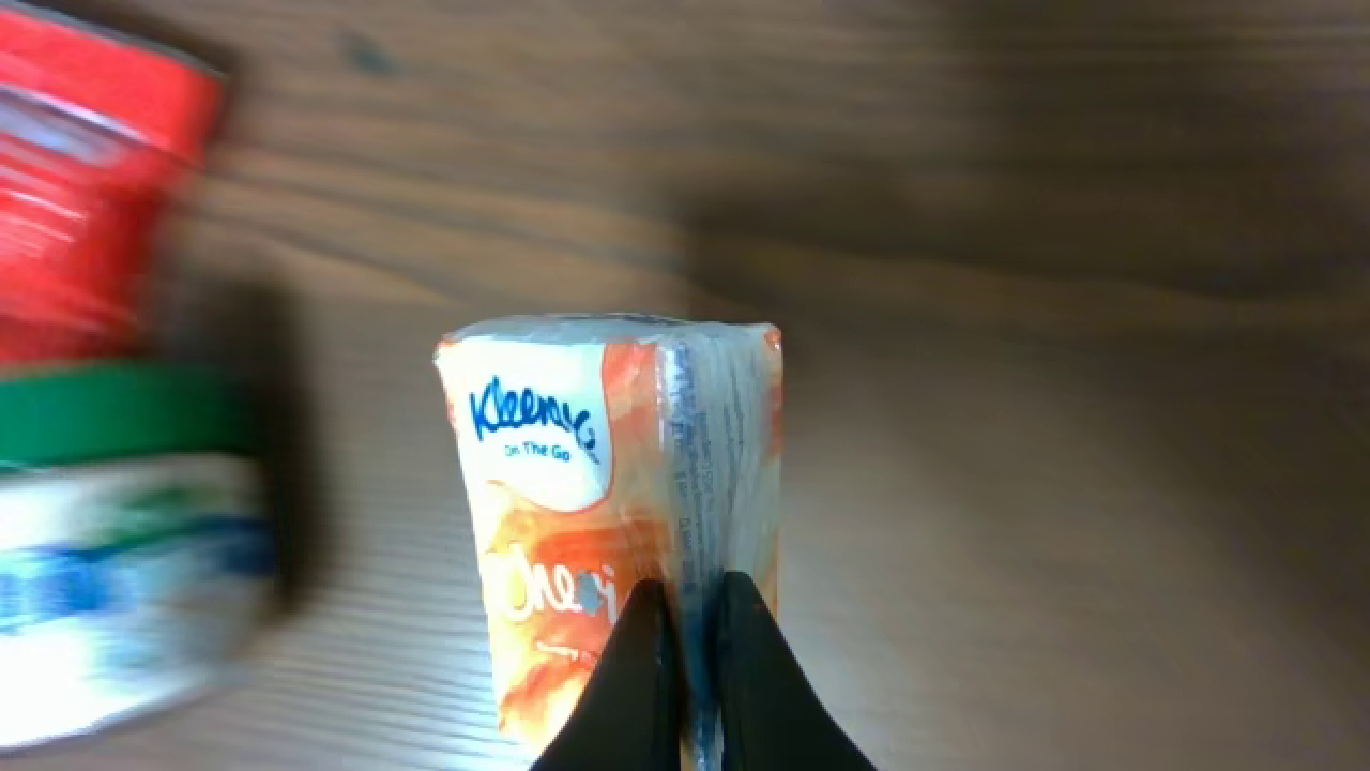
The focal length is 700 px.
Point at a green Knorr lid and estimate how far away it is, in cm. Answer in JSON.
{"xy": [112, 410], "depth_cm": 16.5}
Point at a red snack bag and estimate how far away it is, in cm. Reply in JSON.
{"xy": [108, 99], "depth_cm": 19.9}
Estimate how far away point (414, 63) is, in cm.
21.5
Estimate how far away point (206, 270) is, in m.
0.219
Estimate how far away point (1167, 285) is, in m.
0.189
